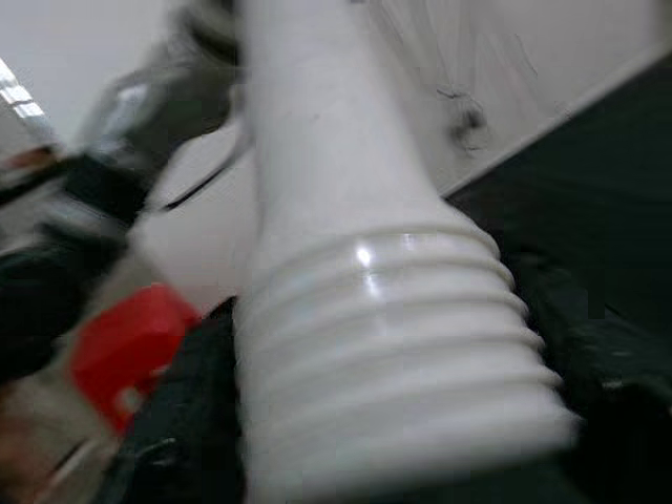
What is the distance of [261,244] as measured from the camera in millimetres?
71

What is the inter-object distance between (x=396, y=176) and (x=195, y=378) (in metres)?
0.046

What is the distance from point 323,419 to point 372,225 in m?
0.027

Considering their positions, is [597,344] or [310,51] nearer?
[597,344]

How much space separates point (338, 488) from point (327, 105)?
6.2cm

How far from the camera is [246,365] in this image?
0.066 meters

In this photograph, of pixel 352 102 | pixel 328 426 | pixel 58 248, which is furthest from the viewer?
pixel 58 248

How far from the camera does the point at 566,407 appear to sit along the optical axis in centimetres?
6.0

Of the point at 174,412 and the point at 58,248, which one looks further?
the point at 58,248

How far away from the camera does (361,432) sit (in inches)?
2.13

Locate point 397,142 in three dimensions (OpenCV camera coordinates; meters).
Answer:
(0.011, -0.019, 0.076)

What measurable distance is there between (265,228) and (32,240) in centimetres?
28.7

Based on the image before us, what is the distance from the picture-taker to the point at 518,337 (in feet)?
0.200

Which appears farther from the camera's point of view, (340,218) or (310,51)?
(310,51)

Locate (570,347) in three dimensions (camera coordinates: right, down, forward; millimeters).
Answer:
(34, 14, 62)

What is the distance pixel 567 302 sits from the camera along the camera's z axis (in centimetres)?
6.7

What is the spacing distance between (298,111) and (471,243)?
0.040m

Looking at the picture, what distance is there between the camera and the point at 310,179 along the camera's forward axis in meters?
0.070

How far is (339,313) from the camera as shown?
0.189 ft

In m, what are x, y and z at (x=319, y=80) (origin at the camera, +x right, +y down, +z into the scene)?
(-0.003, -0.033, 0.084)

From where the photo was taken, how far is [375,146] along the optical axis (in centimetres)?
7.3

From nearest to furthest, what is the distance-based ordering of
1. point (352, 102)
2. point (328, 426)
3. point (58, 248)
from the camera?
point (328, 426) → point (352, 102) → point (58, 248)

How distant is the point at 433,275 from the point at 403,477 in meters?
0.026
